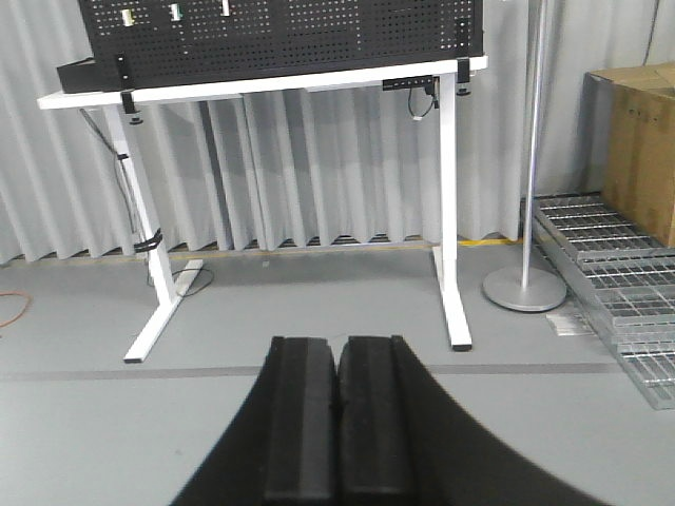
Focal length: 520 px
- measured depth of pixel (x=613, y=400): 1.35 m.
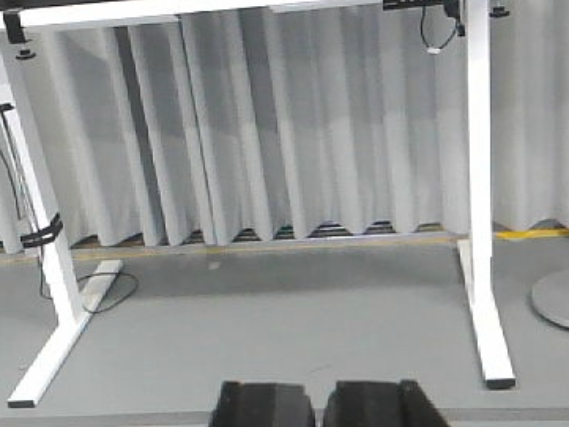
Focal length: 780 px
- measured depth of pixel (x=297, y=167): 2.24 m.
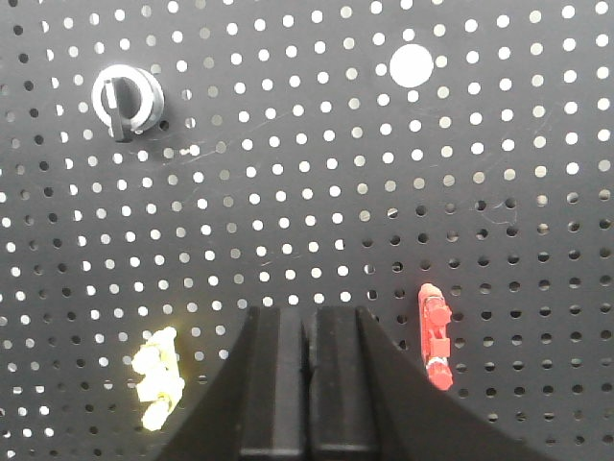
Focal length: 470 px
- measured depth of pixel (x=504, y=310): 0.28 m.
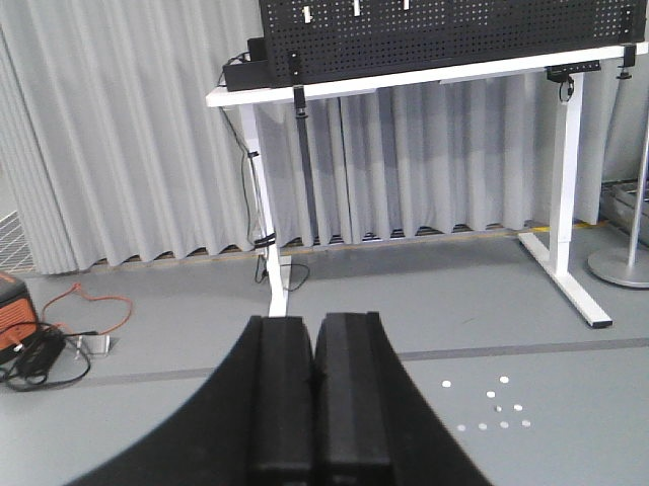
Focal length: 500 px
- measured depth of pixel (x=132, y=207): 2.23 m.
